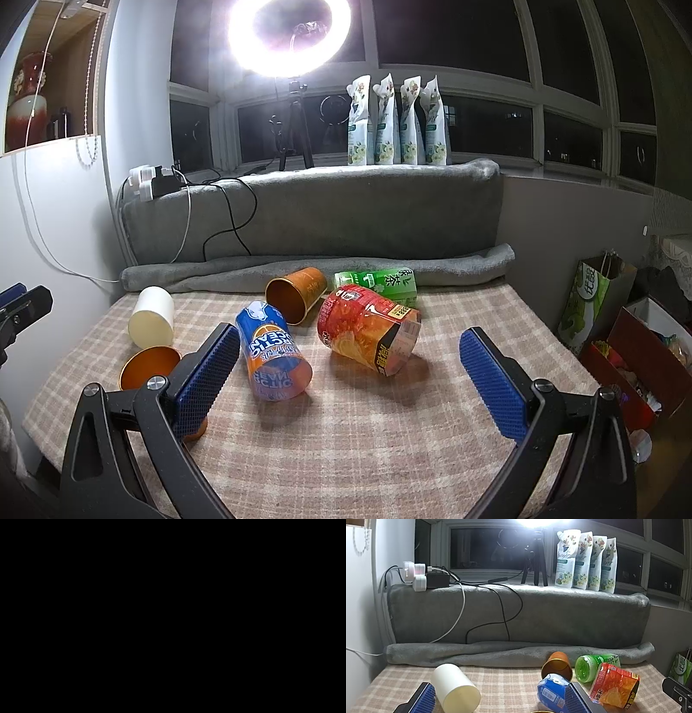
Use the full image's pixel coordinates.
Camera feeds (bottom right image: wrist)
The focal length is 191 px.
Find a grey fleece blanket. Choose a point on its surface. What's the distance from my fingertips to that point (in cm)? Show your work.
Where the fingertips would meet: pixel (500, 682), depth ≈ 13.1 cm
Grey fleece blanket: pixel (519, 617), depth ≈ 49.8 cm
Forward = object depth − fingertip depth = 49.8 − 13.1 = 36.7 cm
Right of the fingertips ≈ 5.1 cm
Down from the fingertips ≈ -7.9 cm
Total distance = √(forward² + right² + down²) = √(36.7² + 5.1² + (-7.9)²) = 37.9 cm
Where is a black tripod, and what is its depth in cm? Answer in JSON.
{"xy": [535, 561], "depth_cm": 52.4}
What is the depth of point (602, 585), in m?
0.666
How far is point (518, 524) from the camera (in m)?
1.072
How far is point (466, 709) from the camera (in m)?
0.320
